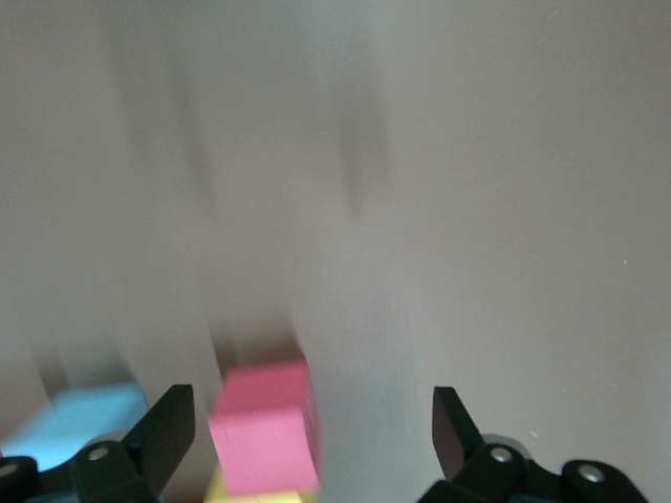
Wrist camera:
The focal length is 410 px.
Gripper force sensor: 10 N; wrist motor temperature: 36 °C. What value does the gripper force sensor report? The gripper force sensor reports 10 N.
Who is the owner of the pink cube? The photo does not reveal who owns the pink cube.
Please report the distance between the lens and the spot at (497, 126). 0.267 m.
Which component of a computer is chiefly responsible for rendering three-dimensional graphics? The graphics processing unit (GPU).
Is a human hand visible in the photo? No, there is no human hand visible in the photo.
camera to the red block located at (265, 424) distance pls 0.238 m.
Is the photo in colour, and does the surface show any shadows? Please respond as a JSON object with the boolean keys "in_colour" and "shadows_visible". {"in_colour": true, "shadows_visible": true}
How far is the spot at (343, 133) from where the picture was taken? 0.265 m.
